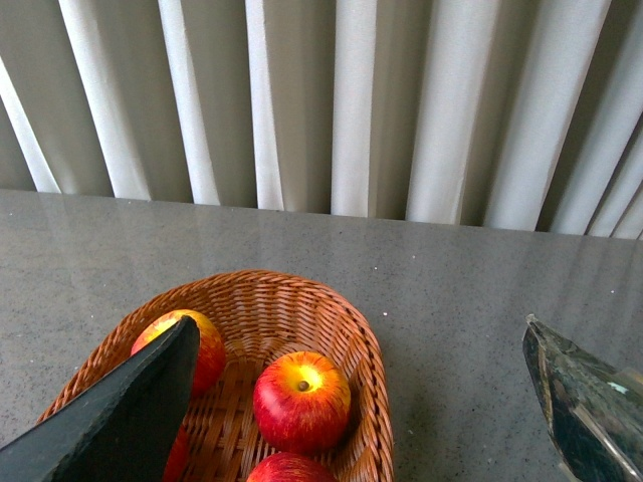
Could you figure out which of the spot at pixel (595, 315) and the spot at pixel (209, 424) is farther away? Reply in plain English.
The spot at pixel (595, 315) is further.
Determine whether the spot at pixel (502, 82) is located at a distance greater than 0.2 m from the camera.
yes
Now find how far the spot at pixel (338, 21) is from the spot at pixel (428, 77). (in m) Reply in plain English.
Roughly 0.15 m.
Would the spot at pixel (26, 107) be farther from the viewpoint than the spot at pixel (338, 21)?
yes
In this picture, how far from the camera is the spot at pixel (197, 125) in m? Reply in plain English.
0.62 m, roughly.
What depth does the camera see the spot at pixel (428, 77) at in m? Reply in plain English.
The depth is 0.57 m.
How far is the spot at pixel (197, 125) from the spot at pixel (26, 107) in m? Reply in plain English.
Around 0.29 m, point to point.
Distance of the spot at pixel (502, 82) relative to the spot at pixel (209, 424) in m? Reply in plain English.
approx 0.58 m
